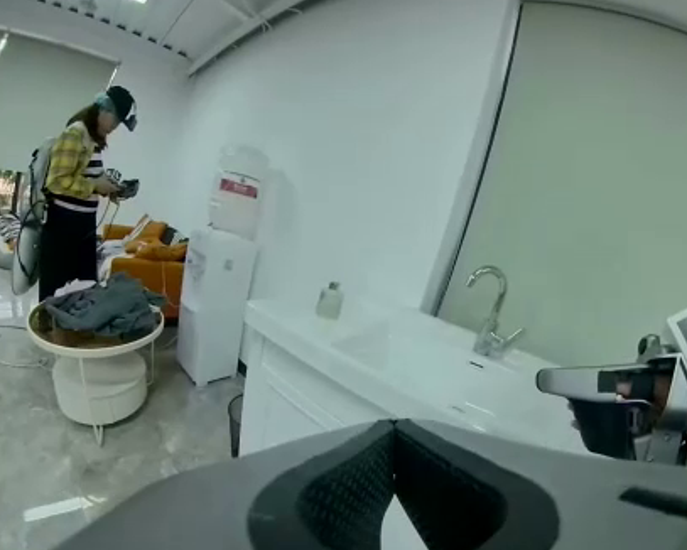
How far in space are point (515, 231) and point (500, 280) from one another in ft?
1.06

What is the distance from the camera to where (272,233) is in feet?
4.67

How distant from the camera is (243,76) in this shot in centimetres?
198.3

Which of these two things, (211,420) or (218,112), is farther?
(218,112)

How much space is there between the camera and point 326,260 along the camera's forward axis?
1170 mm

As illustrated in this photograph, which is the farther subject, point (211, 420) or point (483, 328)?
point (211, 420)

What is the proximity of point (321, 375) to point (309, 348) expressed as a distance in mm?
69

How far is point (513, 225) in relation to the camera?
2.739 feet

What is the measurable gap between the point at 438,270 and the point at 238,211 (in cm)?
107.0

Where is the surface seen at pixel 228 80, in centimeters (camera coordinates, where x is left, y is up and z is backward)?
(119.2, 193.4, -218.6)

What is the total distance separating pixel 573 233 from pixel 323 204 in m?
1.06

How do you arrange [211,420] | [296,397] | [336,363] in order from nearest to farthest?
[336,363] < [296,397] < [211,420]

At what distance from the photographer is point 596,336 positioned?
61.4 centimetres

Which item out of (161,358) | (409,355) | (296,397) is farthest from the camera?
(161,358)

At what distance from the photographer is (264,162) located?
1379mm

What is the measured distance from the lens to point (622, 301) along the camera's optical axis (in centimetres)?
57.1

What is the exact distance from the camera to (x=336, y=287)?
726 millimetres

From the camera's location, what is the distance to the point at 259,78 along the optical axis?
5.881 feet

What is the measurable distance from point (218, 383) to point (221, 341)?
0.28 metres

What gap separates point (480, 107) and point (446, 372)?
3.152ft

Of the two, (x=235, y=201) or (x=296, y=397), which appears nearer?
(x=296, y=397)

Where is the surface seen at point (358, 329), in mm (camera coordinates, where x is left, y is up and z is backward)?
(-40, -152, -692)

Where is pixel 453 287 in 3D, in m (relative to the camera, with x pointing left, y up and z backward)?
(-0.437, -0.047, -0.956)
